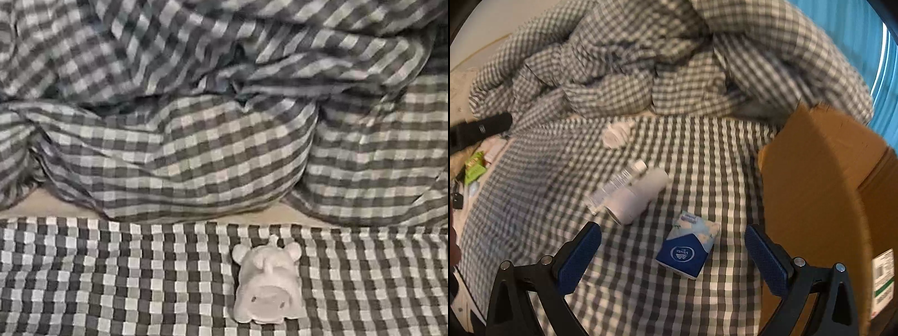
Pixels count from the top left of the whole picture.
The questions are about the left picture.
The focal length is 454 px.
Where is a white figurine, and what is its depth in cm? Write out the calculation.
Pixel: (268, 285)
Edge pixels: (263, 245), (269, 323)
Apparent size = sqrt((269 - 263)^2 + (323 - 245)^2) = 78 px
True size ≈ 5.9 cm
Distance from the camera = focal length * true size / apparent size = 454 * 5.9 / 78 = 34.3 cm
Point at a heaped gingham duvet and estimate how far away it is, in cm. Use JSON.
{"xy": [184, 21], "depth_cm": 30.2}
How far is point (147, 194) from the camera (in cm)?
38.4
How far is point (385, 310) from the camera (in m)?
0.345
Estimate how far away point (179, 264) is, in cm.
36.8
